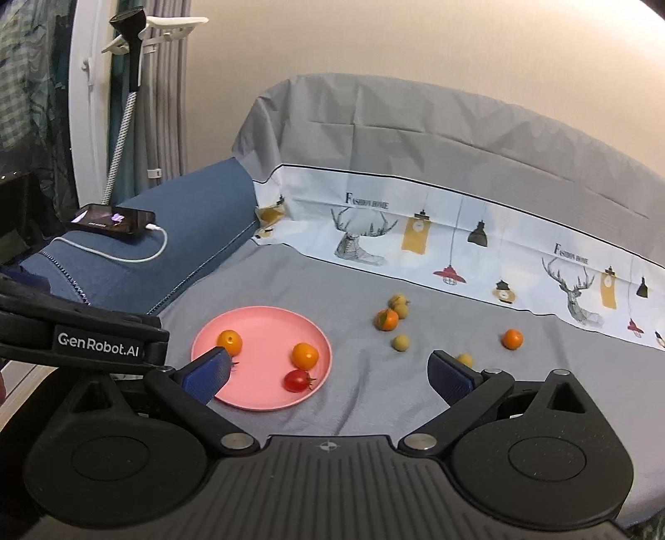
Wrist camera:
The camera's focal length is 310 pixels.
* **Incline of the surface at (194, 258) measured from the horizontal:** 87 deg
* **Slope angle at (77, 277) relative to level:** 31 deg
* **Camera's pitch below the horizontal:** 31 deg
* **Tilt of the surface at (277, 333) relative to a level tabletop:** 6 deg
